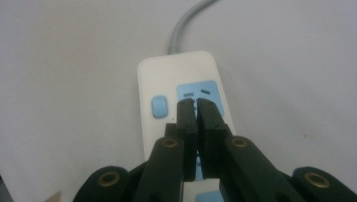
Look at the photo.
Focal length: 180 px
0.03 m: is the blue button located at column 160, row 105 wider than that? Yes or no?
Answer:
No.
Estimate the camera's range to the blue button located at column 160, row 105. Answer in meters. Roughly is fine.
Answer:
0.15 m.
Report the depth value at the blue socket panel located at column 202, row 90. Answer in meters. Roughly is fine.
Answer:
0.15 m.
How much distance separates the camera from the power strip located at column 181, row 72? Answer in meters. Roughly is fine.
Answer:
0.16 m.
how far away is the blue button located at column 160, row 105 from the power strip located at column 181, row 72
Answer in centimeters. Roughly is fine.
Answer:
4 cm.
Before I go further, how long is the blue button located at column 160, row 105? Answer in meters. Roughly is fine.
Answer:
0.02 m.
